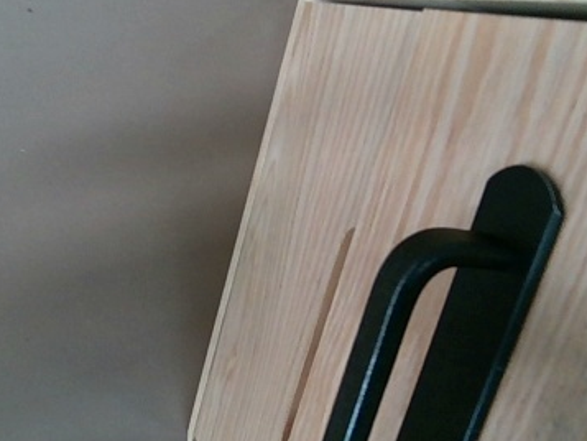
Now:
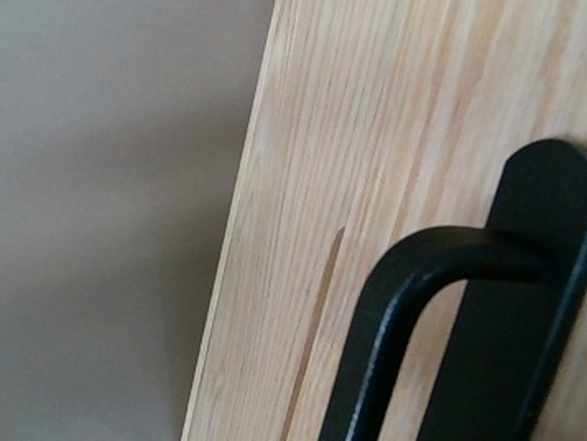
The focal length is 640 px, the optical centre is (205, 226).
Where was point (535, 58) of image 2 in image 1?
[511, 103]
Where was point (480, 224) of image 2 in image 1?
[467, 227]
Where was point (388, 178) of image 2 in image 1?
[393, 188]
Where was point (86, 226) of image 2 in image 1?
[114, 221]
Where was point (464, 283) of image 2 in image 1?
[454, 270]
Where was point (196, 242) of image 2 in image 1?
[212, 239]
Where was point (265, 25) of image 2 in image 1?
[282, 46]
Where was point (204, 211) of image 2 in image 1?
[221, 211]
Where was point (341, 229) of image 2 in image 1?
[351, 229]
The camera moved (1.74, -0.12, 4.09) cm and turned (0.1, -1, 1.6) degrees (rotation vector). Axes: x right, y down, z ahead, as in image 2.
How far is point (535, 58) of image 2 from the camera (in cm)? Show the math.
Match in image 1: (511, 103)
Lens distortion: small
Without the rotation = (511, 103) rotated by (-0.1, 1, -1.6) degrees = (521, 94)
Shift in y = 94 - 58 = 36 px
Pixels from centre = 94 - 226 = -132 px
Depth = (focal length * move down - pixels from centre * move ahead) / shift = (640 * (-0.12) - (-132) * 4.09) / 36 = (-76.8 - (-539.88)) / 36 = 463.08 / 36 = 12.9 cm
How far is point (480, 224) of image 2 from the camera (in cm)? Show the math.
Match in image 1: (467, 227)
Lens distortion: small
Without the rotation = (467, 227) rotated by (-0.1, 1, -1.6) degrees = (480, 221)
Shift in y = 221 - 224 = -3 px, too small to triangulate
Depth: about 14.3 cm
